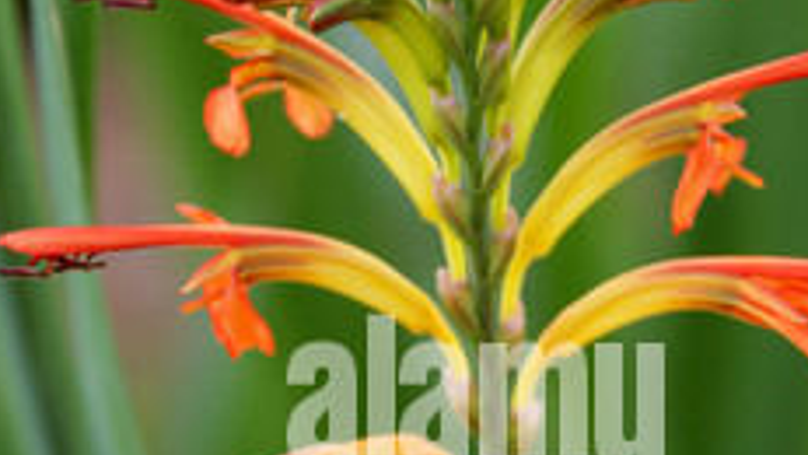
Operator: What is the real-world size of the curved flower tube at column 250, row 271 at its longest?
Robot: 0.049 metres
